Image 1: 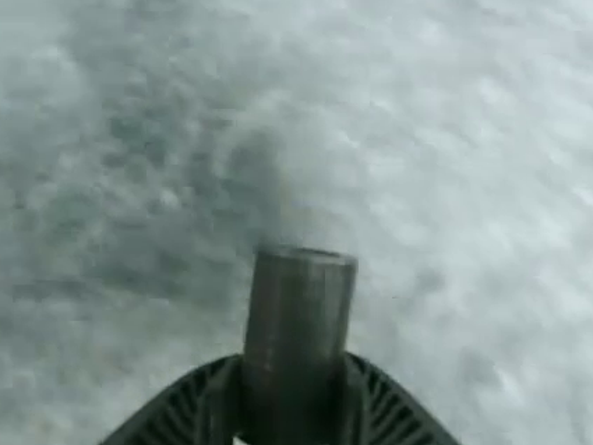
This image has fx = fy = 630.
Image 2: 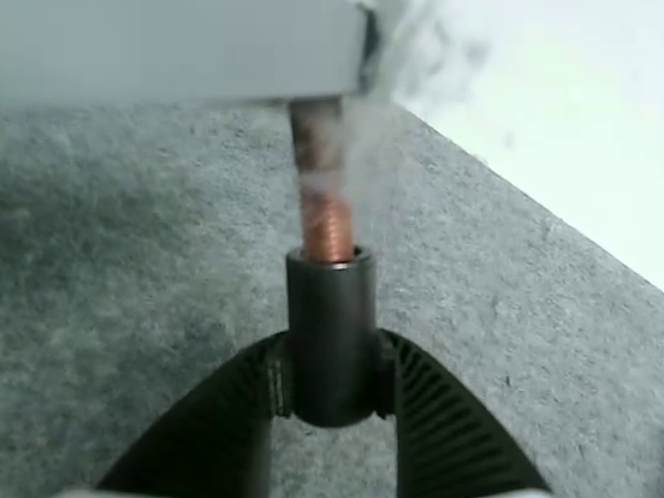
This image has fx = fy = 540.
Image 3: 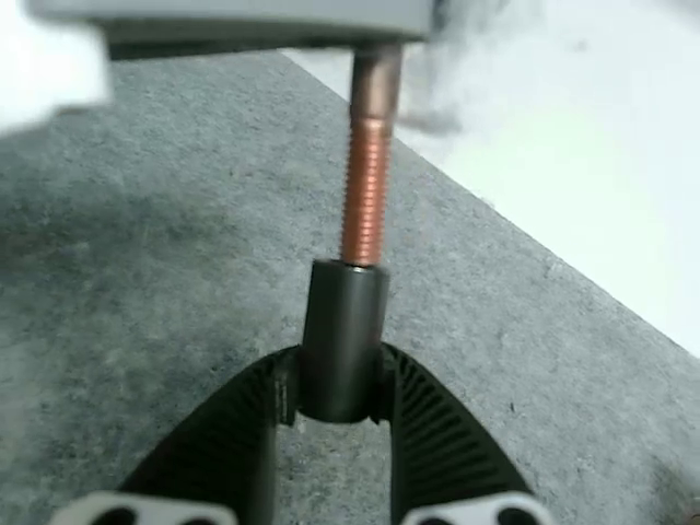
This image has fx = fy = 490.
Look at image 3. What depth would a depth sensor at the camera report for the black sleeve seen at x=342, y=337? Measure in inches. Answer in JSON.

{"value_in": 4.5}

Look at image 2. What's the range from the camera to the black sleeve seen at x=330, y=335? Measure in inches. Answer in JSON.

{"value_in": 4.6}

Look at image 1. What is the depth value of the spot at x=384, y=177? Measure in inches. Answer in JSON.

{"value_in": 6.7}

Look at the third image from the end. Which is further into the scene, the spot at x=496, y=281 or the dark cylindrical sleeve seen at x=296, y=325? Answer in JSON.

{"value": "spot at x=496, y=281"}

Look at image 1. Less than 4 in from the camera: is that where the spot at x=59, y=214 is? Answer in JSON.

{"value": false}

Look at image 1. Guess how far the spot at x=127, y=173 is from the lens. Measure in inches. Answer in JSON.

{"value_in": 6.6}

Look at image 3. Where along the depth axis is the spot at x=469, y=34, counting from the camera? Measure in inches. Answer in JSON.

{"value_in": 17.3}

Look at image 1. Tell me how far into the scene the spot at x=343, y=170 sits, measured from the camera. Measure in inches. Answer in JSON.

{"value_in": 6.7}

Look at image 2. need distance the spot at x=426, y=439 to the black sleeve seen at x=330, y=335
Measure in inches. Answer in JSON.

{"value_in": 1.3}

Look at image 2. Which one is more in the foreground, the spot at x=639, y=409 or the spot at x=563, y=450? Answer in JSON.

{"value": "spot at x=563, y=450"}

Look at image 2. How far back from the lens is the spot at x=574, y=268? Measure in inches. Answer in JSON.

{"value_in": 15.4}

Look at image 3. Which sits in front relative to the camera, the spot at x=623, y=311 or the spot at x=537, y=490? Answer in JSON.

{"value": "spot at x=537, y=490"}

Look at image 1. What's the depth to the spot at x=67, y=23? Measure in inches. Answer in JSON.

{"value_in": 6.8}

